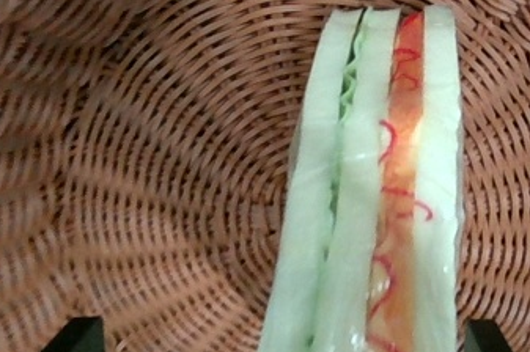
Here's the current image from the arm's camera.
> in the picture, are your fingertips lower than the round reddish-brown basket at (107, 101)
Yes.
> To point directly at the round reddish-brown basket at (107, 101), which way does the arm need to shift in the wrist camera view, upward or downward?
Head up to aim at the round reddish-brown basket at (107, 101).
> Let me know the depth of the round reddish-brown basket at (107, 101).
Roughly 0.25 meters from the viewpoint.
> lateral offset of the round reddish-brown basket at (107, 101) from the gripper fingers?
0.08 meters to the left, roughly.
